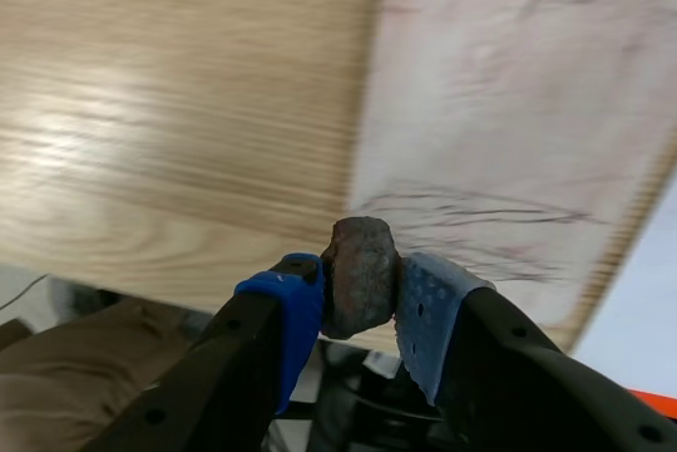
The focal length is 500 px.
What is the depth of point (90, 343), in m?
0.534
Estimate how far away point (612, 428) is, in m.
0.075
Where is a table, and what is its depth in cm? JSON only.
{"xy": [89, 108], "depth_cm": 13.4}
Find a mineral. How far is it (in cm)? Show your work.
Pixel: (362, 275)
Opposite edges: (327, 278), (398, 278)
Size in the image = 398 - 327 = 71 px
Physical size ≈ 2.1 cm
Depth = focal length · physical size / size in the image = 500 · 2.1 / 71 = 14.8 cm
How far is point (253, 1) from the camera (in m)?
0.113
